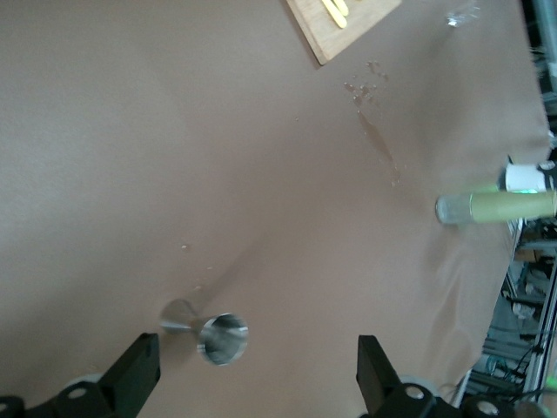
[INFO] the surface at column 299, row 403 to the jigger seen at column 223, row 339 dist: 25.2 centimetres
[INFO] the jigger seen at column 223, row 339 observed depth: 33.8 centimetres
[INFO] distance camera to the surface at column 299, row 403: 51.0 centimetres
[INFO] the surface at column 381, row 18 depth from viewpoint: 72.3 centimetres
